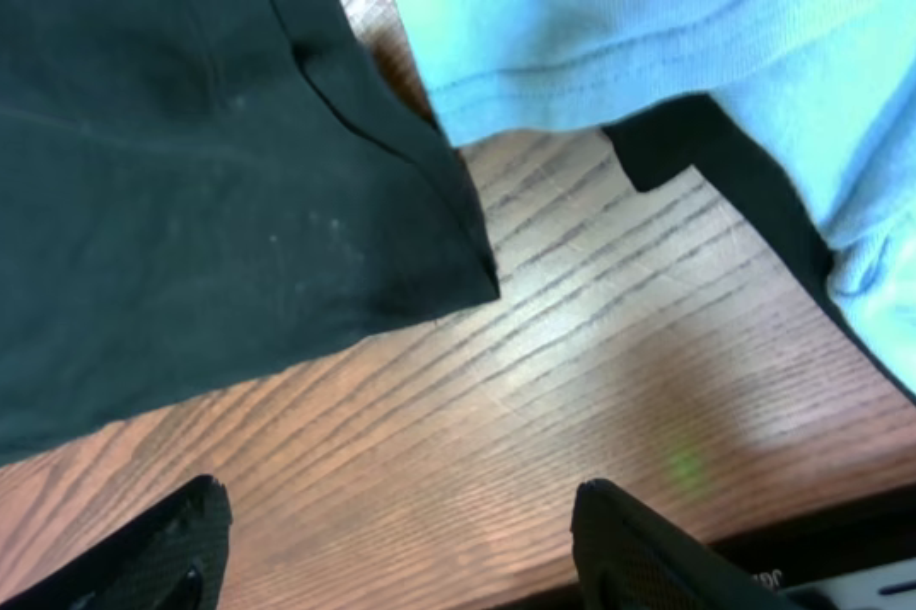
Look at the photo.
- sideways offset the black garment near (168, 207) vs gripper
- 7.4 centimeters to the left
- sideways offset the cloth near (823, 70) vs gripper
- 9.3 centimeters to the right
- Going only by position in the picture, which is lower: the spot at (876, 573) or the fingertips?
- the spot at (876, 573)
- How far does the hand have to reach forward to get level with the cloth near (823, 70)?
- approx. 5.9 centimeters
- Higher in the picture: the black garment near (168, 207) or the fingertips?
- the black garment near (168, 207)
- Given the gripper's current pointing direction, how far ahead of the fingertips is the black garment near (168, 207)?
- approx. 10.0 centimeters
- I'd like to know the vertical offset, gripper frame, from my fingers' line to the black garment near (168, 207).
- 2.6 centimeters up
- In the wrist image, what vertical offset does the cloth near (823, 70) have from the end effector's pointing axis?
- 6.8 centimeters up
